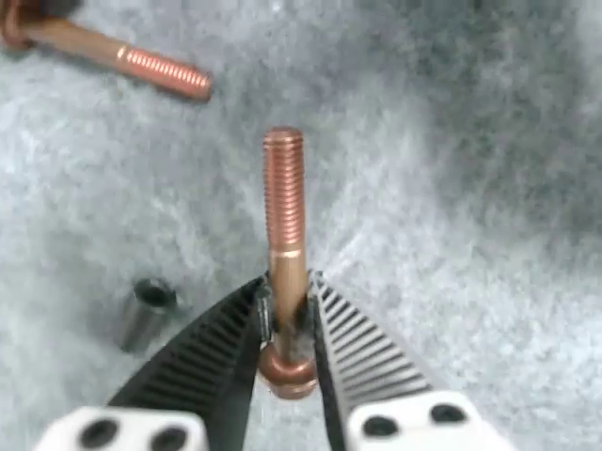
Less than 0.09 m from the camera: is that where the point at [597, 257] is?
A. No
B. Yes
A. No

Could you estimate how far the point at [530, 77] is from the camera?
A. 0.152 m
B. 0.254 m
A. 0.152 m

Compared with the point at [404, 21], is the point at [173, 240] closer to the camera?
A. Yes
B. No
B. No

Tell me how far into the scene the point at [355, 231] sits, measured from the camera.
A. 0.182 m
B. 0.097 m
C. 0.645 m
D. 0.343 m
A. 0.182 m

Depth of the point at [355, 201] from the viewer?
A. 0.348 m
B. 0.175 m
B. 0.175 m

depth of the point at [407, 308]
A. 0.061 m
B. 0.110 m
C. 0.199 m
C. 0.199 m

